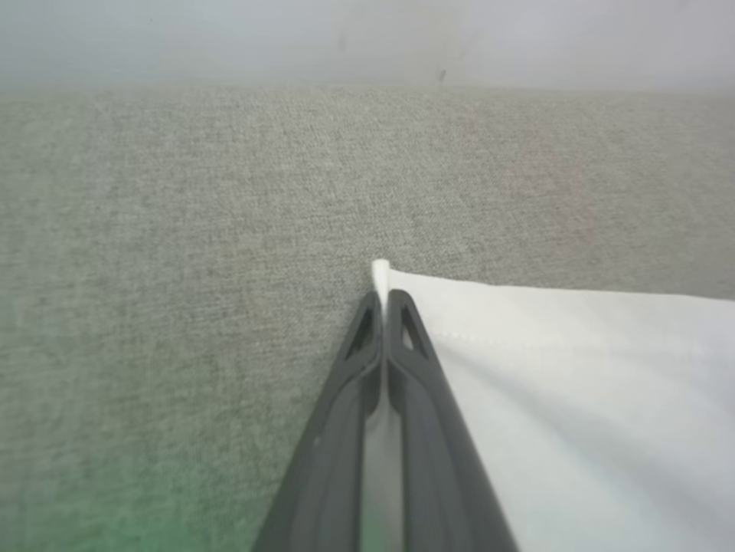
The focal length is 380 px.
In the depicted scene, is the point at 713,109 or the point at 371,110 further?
the point at 713,109

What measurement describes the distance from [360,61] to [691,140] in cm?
22.5

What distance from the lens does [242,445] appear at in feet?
0.234

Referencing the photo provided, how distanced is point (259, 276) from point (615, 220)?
122 mm

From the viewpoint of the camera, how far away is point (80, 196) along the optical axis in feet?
0.313

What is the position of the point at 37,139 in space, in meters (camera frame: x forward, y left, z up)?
(0.103, 0.092, 0.038)

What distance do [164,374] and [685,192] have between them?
0.640 ft

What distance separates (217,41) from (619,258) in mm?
269

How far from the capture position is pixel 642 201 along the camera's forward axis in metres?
0.137

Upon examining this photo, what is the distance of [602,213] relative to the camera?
0.129 m

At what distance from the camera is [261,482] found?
2.70 inches

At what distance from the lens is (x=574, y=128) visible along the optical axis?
6.02 inches

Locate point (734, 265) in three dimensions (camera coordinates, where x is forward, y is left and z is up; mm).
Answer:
(129, -138, 4)

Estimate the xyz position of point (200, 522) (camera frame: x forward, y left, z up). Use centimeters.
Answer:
(6.3, 3.0, -4.4)

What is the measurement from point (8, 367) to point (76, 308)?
1.6 cm

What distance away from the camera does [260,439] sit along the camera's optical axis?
0.237 ft

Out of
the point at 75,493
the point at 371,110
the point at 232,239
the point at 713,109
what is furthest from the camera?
the point at 713,109

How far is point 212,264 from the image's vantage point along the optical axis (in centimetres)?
9.1

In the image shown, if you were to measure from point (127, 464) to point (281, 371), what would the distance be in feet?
0.106

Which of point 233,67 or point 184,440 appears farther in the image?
point 233,67

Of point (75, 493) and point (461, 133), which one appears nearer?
point (75, 493)

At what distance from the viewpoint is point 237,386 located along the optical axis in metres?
0.077

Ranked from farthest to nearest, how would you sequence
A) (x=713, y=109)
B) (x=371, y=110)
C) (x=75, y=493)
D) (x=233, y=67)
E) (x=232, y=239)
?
(x=233, y=67) > (x=713, y=109) > (x=371, y=110) > (x=232, y=239) > (x=75, y=493)
